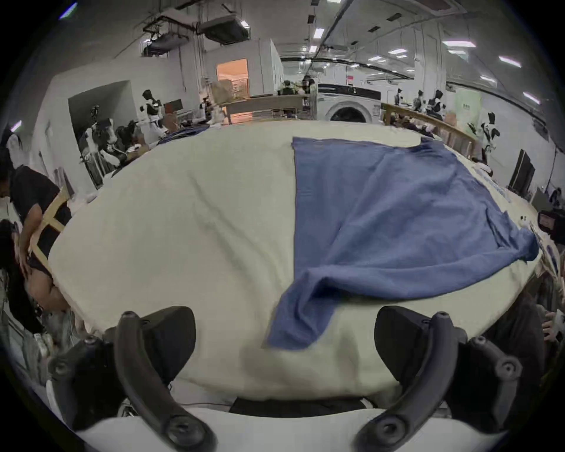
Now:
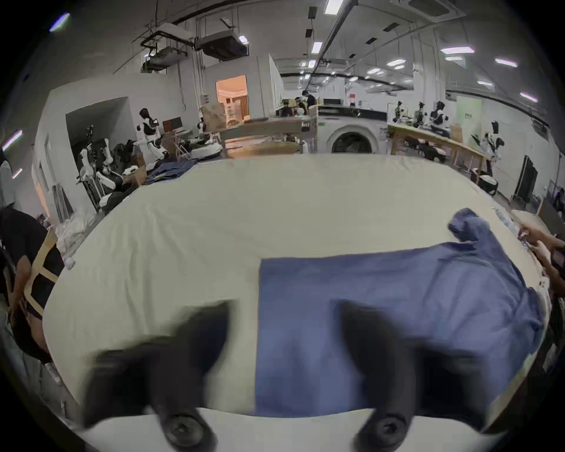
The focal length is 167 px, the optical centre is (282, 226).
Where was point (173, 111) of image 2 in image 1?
[174, 94]
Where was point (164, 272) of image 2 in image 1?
[203, 165]
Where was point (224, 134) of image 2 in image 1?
[231, 107]
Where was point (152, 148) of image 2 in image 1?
[154, 128]
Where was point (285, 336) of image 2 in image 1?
[302, 173]
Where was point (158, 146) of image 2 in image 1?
[160, 126]
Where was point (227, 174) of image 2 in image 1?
[242, 129]
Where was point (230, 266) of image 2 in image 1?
[258, 156]
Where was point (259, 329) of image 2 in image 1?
[284, 171]
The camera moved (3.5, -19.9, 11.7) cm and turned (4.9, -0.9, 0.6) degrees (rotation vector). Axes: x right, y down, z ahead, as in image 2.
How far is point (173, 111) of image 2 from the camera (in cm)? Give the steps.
Match in image 1: (174, 94)
Lens distortion: too large to triangulate
Estimated depth: about 377.7 cm
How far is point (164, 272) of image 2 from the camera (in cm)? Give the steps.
Match in image 1: (203, 165)
Lens distortion: too large to triangulate
Estimated depth: about 25.4 cm
